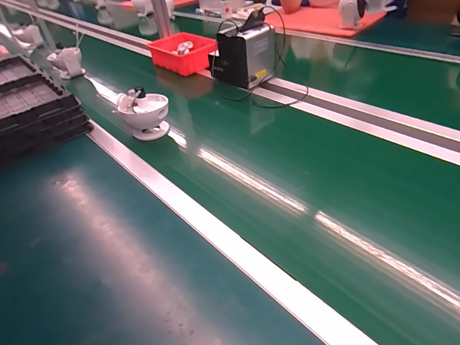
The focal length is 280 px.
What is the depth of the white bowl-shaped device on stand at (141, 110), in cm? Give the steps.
Edge pixels: (113, 111), (168, 111)
Actual size ≈ 13.5 cm
Size in the image = 168 - 113 = 55 px
Distance from the camera = focal length · actual size / size in the image = 280 · 13.5 / 55 = 68.7 cm
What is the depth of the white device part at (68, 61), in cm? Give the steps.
Edge pixels: (47, 60), (81, 53)
Actual size ≈ 13.3 cm
Size in the image = √((81 - 47)² + (60 - 53)²) = 35 px
Distance from the camera = focal length · actual size / size in the image = 280 · 13.3 / 35 = 106.4 cm
